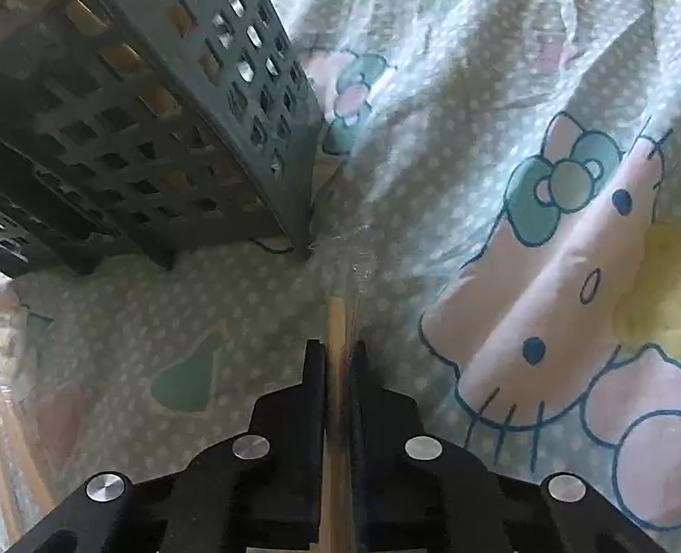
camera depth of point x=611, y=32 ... 6 inches
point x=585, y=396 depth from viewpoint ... 4 inches
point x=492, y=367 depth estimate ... 4 inches
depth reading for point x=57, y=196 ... 5 inches
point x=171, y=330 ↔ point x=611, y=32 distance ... 8 inches
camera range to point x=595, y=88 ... 5 inches
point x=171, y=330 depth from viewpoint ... 6 inches
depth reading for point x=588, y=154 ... 5 inches
